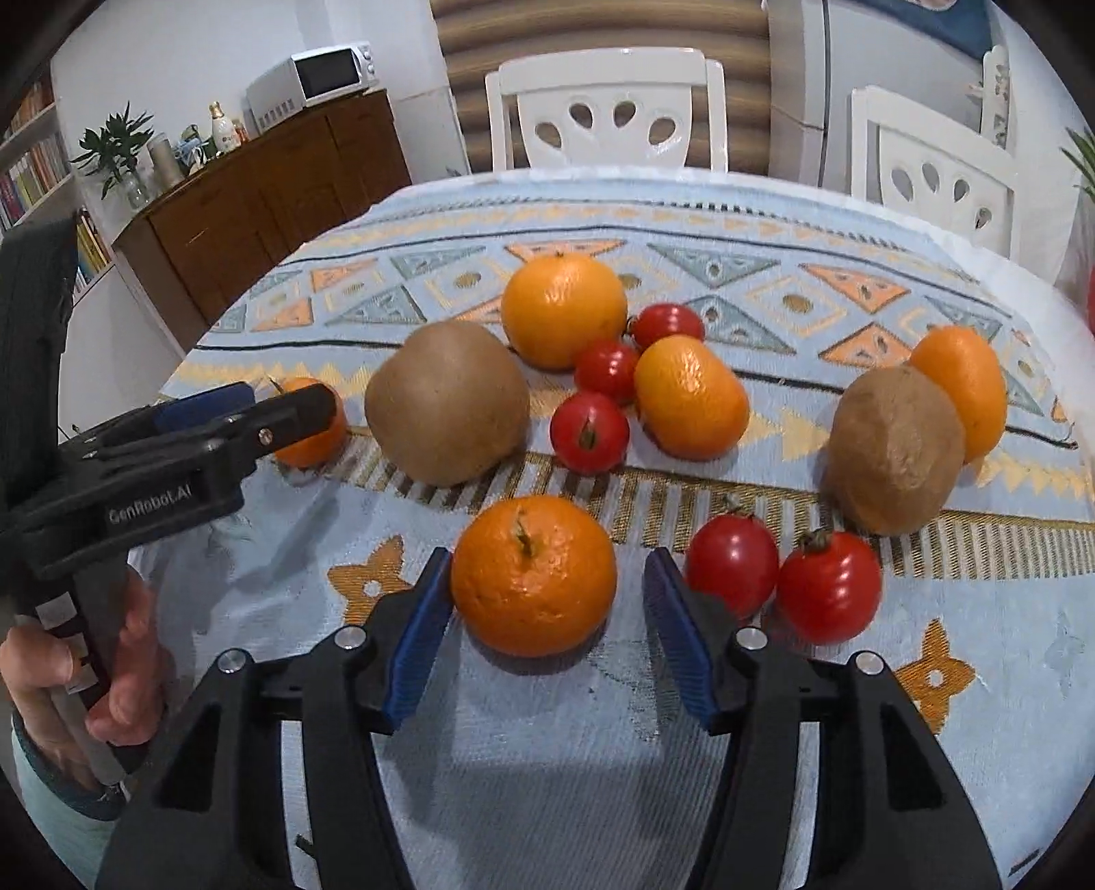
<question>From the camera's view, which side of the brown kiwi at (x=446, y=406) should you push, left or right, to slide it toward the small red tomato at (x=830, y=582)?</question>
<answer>left</answer>
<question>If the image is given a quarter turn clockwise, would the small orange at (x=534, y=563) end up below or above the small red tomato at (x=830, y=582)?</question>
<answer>above</answer>
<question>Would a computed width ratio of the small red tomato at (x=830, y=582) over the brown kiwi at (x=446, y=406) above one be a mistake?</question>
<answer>yes</answer>
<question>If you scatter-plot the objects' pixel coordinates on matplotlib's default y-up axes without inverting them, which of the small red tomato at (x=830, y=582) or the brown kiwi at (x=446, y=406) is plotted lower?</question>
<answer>the brown kiwi</answer>
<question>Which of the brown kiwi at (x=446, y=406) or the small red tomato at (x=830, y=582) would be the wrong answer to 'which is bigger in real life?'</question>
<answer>the small red tomato</answer>
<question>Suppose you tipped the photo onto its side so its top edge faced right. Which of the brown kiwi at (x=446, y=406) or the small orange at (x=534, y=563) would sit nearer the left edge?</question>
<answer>the small orange</answer>
